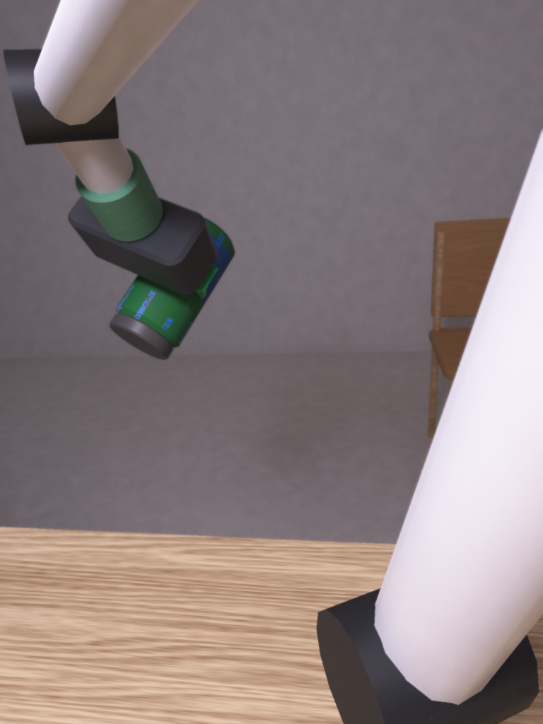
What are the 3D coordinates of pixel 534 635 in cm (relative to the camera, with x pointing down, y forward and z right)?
(17.2, 33.0, 16.5)

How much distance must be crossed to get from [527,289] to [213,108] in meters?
2.853

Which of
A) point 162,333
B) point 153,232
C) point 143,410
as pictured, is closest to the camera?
point 153,232

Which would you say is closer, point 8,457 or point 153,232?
point 153,232

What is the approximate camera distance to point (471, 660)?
0.148 metres

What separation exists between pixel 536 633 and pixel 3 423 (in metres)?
2.632

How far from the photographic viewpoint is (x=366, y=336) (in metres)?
2.981

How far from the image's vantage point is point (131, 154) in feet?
1.355

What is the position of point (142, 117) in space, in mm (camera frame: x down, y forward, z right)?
(-1255, 2690, -661)

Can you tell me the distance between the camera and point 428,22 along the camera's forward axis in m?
2.366

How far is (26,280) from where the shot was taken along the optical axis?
123.56 inches

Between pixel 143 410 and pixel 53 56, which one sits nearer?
pixel 53 56

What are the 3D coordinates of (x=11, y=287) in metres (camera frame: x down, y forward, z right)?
(-0.450, 3.170, -1.569)

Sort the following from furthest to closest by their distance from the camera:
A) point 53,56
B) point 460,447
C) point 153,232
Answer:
point 153,232
point 53,56
point 460,447

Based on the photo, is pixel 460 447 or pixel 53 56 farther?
pixel 53 56

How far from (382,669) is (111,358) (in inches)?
127.52

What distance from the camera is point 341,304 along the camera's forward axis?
292.9 centimetres

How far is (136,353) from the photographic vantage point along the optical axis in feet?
10.590

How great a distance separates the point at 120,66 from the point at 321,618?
10.02 inches

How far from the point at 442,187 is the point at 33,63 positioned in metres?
2.608

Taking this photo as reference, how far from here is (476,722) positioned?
0.174 metres

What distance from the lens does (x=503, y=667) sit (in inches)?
6.97

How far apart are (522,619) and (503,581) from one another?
0.020m
